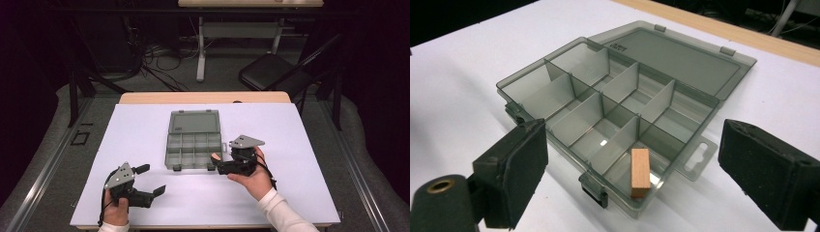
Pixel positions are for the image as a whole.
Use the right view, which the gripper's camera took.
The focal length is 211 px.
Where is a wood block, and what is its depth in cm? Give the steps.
Position in the image: (640, 172)
Edges: (630, 173), (650, 173)
Apparent span = 650 - 630 = 20 px
Physical span ~ 1.5 cm
Depth = focal length * physical span / apparent span = 211 * 1.5 / 20 = 15.8 cm
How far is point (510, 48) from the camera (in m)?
0.352
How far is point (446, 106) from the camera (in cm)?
26.8
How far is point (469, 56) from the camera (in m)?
0.341
